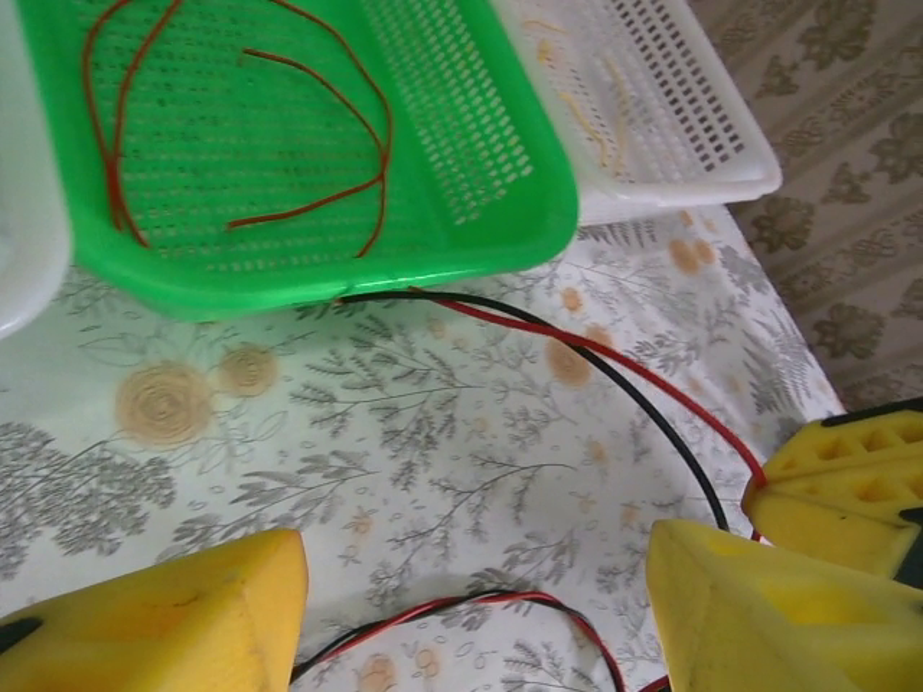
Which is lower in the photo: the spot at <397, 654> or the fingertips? The spot at <397, 654>
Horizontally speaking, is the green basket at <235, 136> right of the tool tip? No
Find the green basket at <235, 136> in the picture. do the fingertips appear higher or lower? Lower
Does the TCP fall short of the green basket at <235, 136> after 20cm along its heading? Yes
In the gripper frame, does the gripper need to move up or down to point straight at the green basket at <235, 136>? Up
